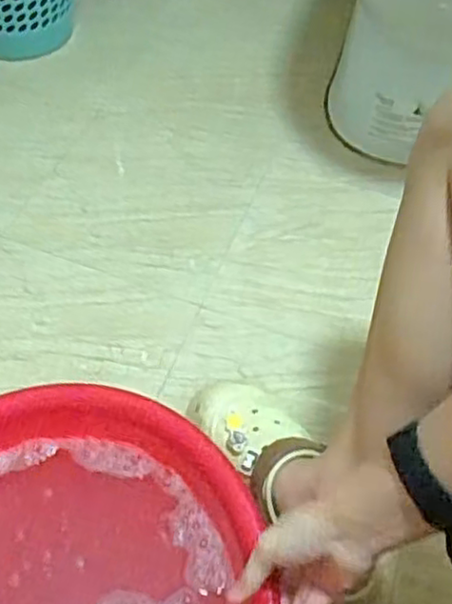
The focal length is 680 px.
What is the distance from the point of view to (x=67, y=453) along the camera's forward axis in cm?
67.1

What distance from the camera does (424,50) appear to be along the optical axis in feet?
2.753

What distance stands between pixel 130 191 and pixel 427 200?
1.812ft

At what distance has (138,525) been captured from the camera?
640 mm

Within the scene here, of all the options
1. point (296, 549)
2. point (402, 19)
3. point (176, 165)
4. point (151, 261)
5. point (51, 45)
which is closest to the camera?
point (296, 549)

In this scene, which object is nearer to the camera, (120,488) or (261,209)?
(120,488)

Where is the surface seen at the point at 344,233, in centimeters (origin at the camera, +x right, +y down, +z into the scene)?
(16.5, -9.7, 94.4)

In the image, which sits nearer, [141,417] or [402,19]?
[141,417]

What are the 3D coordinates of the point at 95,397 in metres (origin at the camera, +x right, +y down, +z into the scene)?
(-0.124, 0.088, 0.655)

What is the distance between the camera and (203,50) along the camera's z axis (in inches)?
46.88

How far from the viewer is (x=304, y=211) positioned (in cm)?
96.6

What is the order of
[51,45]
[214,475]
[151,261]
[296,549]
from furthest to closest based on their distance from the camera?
[51,45]
[151,261]
[214,475]
[296,549]

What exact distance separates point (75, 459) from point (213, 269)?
33.6 cm

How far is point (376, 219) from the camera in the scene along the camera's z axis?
0.957 m

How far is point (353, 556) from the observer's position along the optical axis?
1.625ft

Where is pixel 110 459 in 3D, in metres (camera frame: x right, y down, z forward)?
(-0.111, 0.148, 0.669)

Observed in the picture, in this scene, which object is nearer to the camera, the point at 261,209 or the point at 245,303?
the point at 245,303

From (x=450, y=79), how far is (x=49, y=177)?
0.581m

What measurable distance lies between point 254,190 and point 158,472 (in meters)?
0.481

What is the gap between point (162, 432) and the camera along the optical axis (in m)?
0.642

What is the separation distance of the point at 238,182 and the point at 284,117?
16.3 centimetres

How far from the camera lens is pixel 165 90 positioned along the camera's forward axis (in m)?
1.097

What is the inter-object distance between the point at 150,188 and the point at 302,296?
0.909 ft
